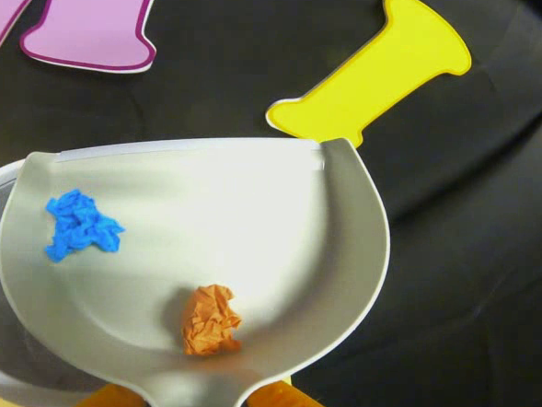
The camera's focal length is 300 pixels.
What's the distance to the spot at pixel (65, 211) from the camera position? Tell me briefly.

The z-distance from the camera to the spot at pixel (65, 211) is 13.9 cm.

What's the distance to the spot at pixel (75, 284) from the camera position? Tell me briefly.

The z-distance from the camera to the spot at pixel (75, 284) is 12.9 cm.

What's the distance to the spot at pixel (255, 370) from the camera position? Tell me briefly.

The z-distance from the camera to the spot at pixel (255, 370) is 10.8 cm.

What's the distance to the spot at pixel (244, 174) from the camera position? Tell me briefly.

The z-distance from the camera to the spot at pixel (244, 174) is 17.3 cm.

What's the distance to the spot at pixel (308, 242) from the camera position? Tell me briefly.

The z-distance from the camera to the spot at pixel (308, 242) is 16.8 cm.

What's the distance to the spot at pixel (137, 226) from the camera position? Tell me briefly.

The z-distance from the camera to the spot at pixel (137, 226) is 15.2 cm.

